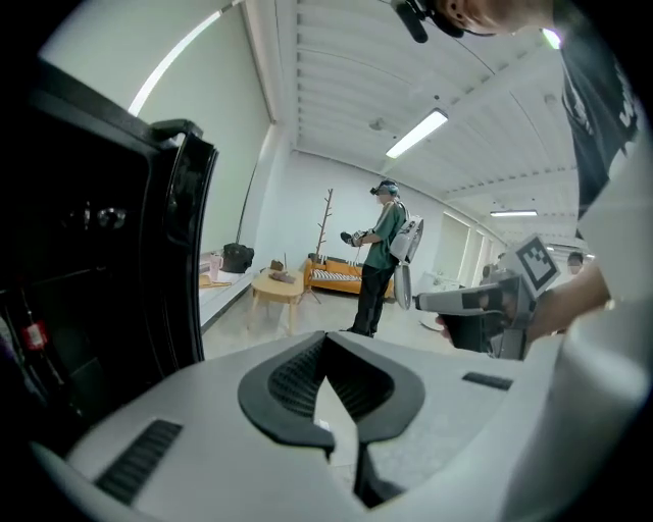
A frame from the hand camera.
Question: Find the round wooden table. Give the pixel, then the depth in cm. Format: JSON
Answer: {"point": [278, 289], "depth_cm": 136}

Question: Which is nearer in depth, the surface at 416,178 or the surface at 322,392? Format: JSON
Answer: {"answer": "surface at 322,392"}

